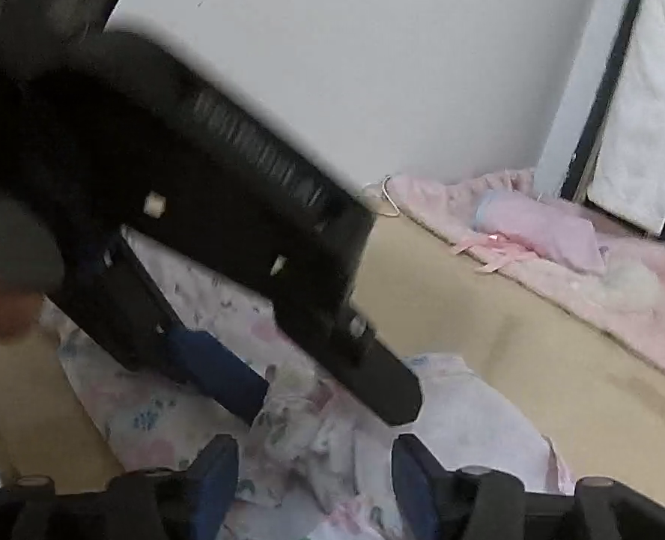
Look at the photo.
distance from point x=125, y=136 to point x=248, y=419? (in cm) 12.1 cm.
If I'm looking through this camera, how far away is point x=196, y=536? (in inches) 3.5 in.
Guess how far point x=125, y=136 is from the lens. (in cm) 9.8 cm.
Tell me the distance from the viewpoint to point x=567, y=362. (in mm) 399 mm.
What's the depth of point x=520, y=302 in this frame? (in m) 0.487 m.
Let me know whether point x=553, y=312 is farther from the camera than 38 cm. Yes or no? Yes.
